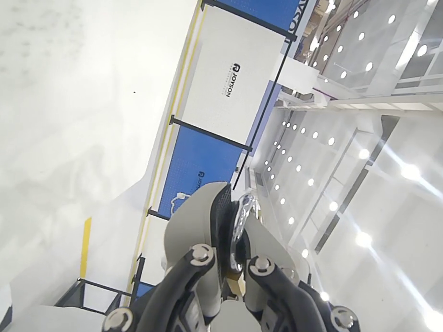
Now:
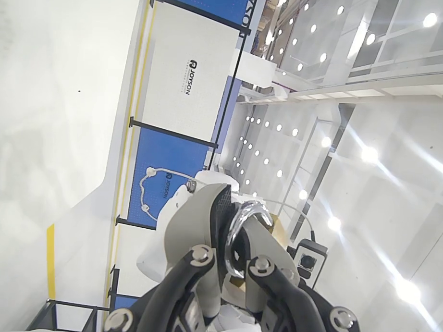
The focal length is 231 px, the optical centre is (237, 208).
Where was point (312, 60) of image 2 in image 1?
[357, 68]
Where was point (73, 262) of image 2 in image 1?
[105, 246]
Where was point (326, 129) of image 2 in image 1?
[365, 140]
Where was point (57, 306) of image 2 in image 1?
[86, 285]
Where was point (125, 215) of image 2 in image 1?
[156, 208]
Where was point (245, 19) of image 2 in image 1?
[292, 25]
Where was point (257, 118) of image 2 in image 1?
[293, 124]
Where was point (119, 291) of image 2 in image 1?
[142, 279]
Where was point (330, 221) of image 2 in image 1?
[359, 237]
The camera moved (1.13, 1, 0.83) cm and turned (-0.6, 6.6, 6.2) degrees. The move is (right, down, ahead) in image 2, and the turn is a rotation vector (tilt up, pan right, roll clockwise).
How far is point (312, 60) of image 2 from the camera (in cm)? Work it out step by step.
Same point in image 1: (357, 68)
Lens distortion: small
Corrected for the turn = (357, 68) rotated by (0.6, -6.6, -6.2) degrees = (311, 61)
Disparity in x = 311 − 312 = -1 px, too small to triangulate
Depth ≈ 863.1 cm
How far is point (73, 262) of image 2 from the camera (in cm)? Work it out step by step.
Same point in image 1: (105, 246)
Lens distortion: too large to triangulate
Depth ≈ 235.7 cm
